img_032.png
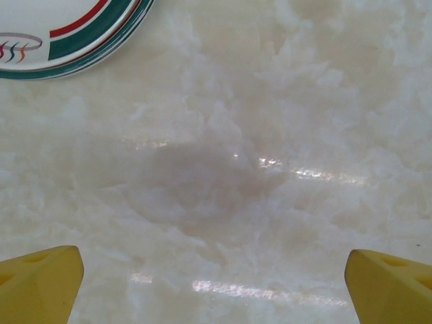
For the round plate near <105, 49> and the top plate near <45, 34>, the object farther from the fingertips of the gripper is the top plate.
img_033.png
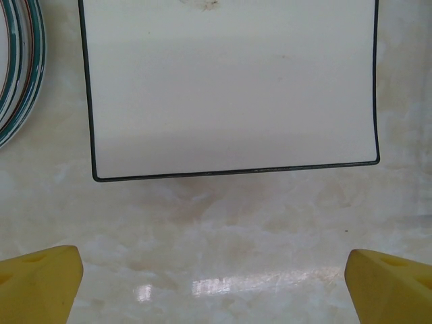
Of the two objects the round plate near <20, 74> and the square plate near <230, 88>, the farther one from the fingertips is the round plate.
